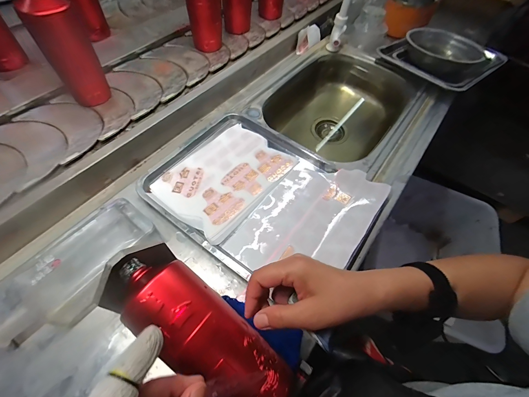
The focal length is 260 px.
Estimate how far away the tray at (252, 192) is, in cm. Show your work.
Edges: (153, 169), (351, 262)
Physical span ≈ 40.7 cm
Apparent span = √((351 - 153)² + (262 - 169)²) = 219 px
Depth = focal length · physical span / apparent span = 260 · 40.7 / 219 = 48.3 cm
